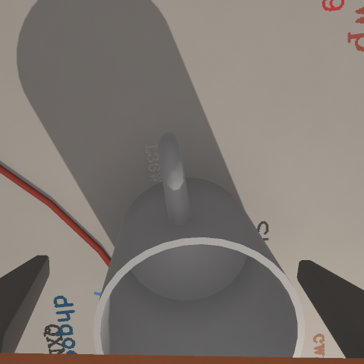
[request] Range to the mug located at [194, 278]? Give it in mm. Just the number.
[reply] 271
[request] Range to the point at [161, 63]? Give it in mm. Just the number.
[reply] 240
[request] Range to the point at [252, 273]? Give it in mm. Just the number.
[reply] 250
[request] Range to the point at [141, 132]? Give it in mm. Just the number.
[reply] 249
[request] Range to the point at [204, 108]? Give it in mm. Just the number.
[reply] 247
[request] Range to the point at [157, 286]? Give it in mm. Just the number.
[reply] 271
